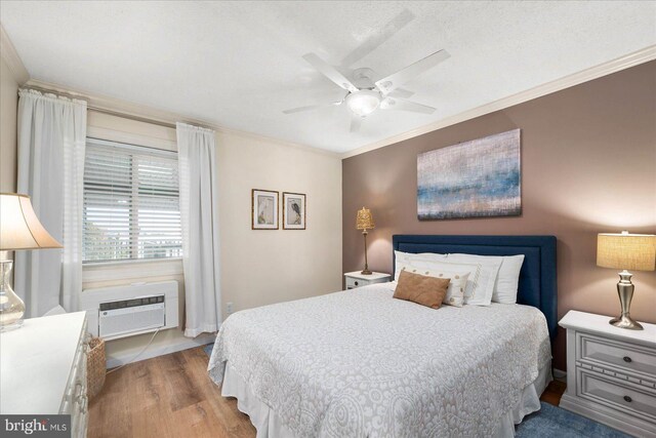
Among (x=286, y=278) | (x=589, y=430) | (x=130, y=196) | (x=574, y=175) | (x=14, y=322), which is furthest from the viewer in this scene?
(x=286, y=278)

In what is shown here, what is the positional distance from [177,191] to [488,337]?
321 centimetres

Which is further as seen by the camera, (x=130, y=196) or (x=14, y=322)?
(x=130, y=196)

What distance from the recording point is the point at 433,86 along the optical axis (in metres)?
2.49

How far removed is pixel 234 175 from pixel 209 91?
115 cm

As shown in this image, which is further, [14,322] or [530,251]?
[530,251]

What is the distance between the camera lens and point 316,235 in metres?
4.37

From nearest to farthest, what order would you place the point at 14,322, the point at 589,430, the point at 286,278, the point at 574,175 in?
the point at 14,322
the point at 589,430
the point at 574,175
the point at 286,278

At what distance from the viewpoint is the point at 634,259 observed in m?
1.88

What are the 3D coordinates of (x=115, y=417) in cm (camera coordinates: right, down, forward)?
(-152, 142, 205)

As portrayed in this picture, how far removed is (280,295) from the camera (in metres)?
3.94

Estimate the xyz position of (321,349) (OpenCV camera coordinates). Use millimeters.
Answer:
(-36, 710, 1565)

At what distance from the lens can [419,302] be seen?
246cm

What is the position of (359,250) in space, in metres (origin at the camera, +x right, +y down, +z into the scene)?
(0.48, 0.49, 4.41)

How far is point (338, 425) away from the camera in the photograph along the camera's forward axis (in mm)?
1187

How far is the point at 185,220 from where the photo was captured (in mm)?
3084

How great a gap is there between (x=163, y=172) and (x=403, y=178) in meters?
2.87

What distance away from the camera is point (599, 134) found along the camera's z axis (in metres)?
2.28

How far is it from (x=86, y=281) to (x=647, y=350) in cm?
435

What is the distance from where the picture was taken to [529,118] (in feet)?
8.70

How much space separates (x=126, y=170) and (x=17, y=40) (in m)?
1.26

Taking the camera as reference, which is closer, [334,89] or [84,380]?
[84,380]

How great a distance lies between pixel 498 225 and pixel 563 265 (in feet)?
2.04
